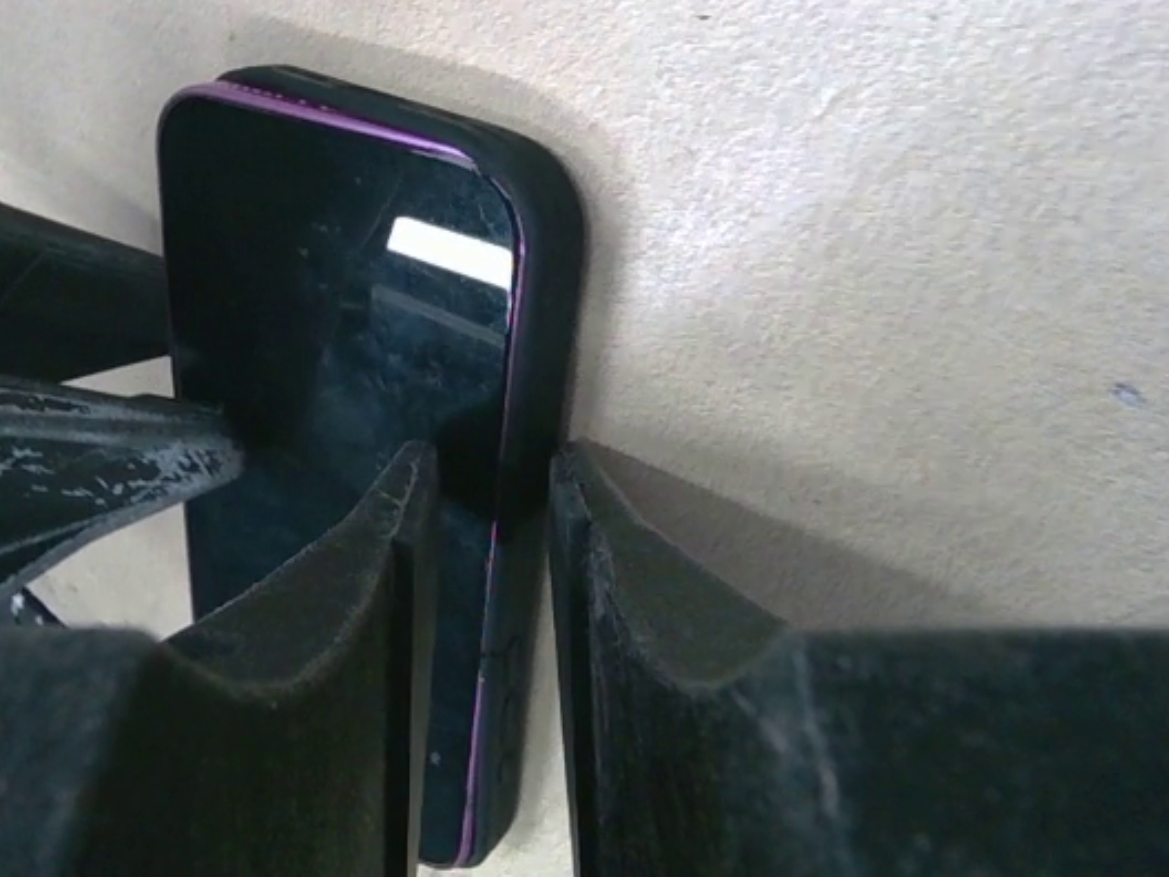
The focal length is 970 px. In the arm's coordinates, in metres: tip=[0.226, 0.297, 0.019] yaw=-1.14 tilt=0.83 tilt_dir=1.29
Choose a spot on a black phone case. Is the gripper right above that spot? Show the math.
Black phone case: at (516, 162)
Where the gripper would land: (494, 459)
Gap right in the picture ~ 0.005 m
Gap up in the picture ~ 0.047 m
Picture right, in the arm's axes = (cos(yaw), sin(yaw)) = (cos(-1.14), sin(-1.14)) = (0.418, -0.909)
Picture up, in the arm's axes = (-sin(yaw), cos(yaw)) = (0.909, 0.418)
Move = gap right * picture right + gap up * picture up = 0.005 * (0.418, -0.909) + 0.047 * (0.909, 0.418) = (0.045, 0.015) m
New position = tip + move = (0.226, 0.297) + (0.045, 0.015) = (0.271, 0.312) m
Distance to move = sqrt(0.045**2 + 0.015**2) = 0.047 m
Lined up (within 0.02 m)? 0.047 >= 0.02, so no
